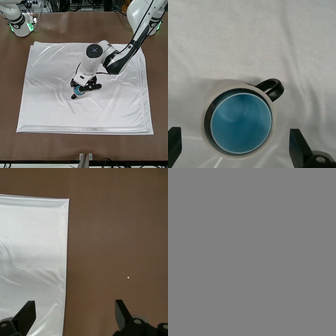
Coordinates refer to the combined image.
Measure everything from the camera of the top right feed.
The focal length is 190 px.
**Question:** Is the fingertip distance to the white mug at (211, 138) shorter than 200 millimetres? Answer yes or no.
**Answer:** yes

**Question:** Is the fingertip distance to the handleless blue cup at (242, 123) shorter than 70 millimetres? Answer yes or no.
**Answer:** no

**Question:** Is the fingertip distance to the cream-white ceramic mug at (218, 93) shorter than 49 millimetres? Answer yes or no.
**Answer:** no

